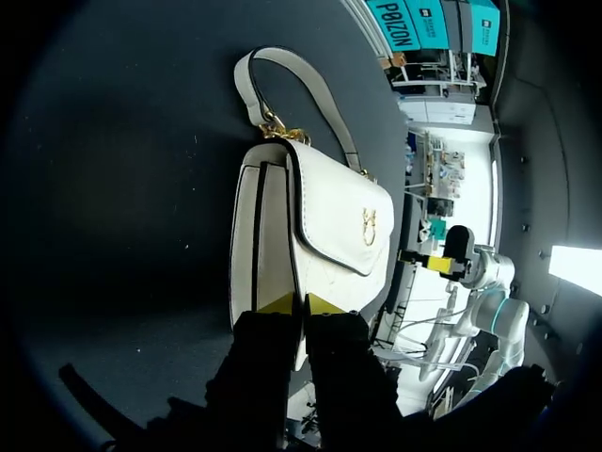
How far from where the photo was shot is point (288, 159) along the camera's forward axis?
99 millimetres

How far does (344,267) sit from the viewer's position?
0.135 m

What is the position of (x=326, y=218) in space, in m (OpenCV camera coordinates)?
(0.014, -0.003, 0.109)

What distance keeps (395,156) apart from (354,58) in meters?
0.316

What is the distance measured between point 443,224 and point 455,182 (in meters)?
1.152

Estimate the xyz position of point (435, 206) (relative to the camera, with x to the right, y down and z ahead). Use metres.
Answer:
(3.092, -0.402, 3.790)

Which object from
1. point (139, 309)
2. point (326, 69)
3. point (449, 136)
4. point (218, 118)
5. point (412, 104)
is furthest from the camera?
point (449, 136)

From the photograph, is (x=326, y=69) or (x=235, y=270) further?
(x=326, y=69)

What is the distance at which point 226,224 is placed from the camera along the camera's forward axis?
0.118 m

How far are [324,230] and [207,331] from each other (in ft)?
0.341

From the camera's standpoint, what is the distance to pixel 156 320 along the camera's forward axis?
8.2 cm

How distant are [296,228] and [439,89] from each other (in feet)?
13.784

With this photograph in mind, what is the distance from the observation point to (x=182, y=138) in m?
0.086

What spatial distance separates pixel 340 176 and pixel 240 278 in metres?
0.090

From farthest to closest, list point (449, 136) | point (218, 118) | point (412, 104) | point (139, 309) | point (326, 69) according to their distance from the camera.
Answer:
1. point (449, 136)
2. point (412, 104)
3. point (326, 69)
4. point (218, 118)
5. point (139, 309)

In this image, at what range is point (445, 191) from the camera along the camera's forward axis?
3855mm

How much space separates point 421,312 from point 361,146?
5.097m

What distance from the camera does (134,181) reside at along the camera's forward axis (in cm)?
6.9

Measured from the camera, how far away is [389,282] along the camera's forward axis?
632 millimetres

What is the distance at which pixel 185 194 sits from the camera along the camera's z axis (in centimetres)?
9.4

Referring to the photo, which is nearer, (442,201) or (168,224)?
(168,224)

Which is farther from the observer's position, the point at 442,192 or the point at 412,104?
the point at 442,192

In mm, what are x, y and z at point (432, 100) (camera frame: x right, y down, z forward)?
(2452, -2311, 2566)
